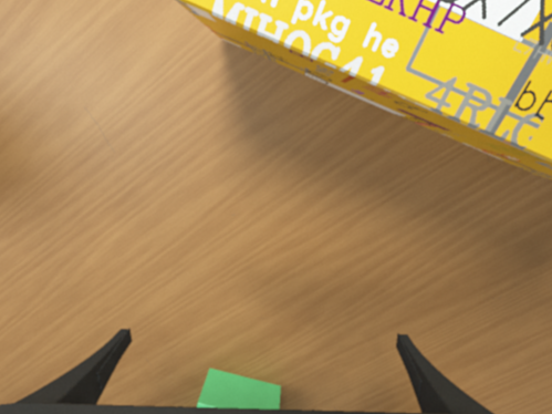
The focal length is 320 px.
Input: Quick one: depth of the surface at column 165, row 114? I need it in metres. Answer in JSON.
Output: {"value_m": 0.159}
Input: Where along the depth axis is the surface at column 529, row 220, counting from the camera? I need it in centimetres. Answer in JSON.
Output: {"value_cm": 16.2}
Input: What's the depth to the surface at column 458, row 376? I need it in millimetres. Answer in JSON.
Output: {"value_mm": 192}
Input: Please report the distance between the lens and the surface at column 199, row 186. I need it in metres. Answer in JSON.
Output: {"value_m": 0.169}
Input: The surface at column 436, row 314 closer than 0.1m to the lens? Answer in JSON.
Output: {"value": false}
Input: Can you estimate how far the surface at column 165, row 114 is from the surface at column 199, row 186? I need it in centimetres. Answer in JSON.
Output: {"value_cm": 3.9}
